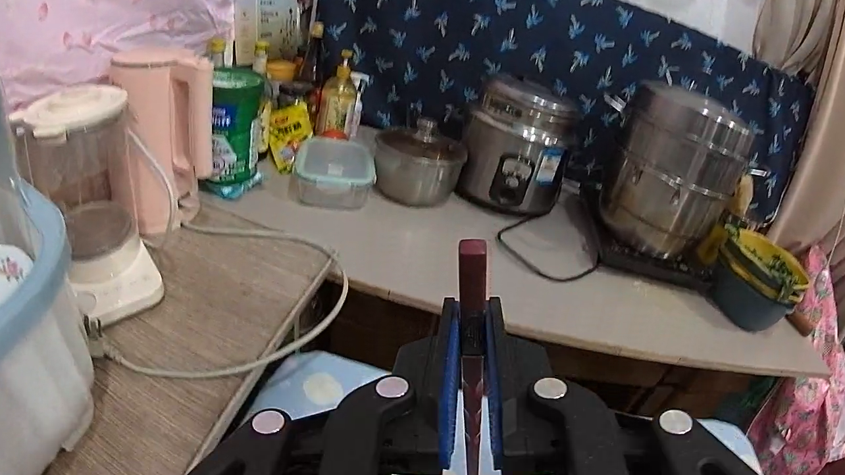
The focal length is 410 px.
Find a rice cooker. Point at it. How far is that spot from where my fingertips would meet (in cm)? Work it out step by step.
Where the fingertips would meet: pixel (471, 308), depth ~ 13.1 cm
Rice cooker: pixel (520, 137), depth ~ 77.8 cm
Ahead = object depth - fingertip depth = 77.8 - 13.1 = 64.7 cm
Right of the fingertips ~ 9.4 cm
Down from the fingertips ~ -16.2 cm
Straight-line distance = sqrt(ahead**2 + right**2 + down**2) = sqrt(64.7**2 + 9.4**2 + (-16.2)**2) = 67.4 cm
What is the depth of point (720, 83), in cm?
93.7
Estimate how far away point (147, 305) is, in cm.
33.1
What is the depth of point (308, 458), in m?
0.061
